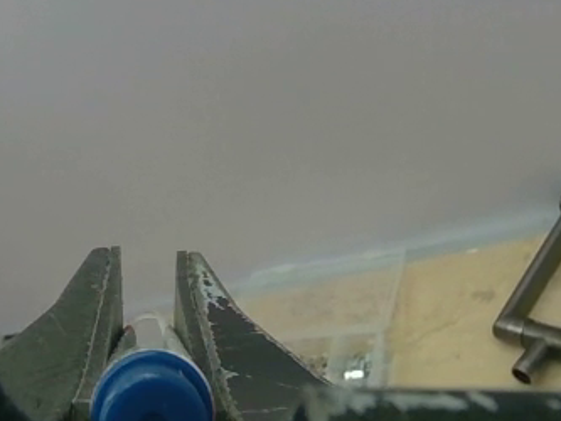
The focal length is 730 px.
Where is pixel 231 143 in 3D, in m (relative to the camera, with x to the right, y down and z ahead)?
(-0.058, -0.077, 0.840)

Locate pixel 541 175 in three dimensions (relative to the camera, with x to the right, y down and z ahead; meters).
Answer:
(0.268, -0.039, 0.817)

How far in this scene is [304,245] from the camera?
924 millimetres

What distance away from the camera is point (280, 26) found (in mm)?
736

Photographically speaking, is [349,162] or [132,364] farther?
[349,162]

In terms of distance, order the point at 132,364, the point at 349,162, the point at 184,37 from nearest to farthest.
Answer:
the point at 132,364 < the point at 184,37 < the point at 349,162

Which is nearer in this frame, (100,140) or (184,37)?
(184,37)

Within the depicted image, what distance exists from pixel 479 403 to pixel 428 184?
2.687 ft

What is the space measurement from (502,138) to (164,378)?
0.758 meters

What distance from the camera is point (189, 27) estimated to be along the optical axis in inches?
29.50

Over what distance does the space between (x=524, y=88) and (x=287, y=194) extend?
0.280 meters

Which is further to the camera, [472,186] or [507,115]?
[472,186]

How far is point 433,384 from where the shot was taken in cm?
73.9

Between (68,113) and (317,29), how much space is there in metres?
0.314

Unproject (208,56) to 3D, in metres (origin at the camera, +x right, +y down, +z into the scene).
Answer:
(-0.078, -0.165, 0.769)

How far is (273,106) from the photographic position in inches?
31.52

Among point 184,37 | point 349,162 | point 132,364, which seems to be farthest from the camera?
point 349,162

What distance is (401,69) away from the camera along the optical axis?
755 mm

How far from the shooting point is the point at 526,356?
695mm

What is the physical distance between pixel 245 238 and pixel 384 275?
0.176 m

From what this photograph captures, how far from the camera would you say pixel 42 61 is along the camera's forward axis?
796 mm

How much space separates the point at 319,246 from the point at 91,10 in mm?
395

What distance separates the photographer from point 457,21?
28.12 inches
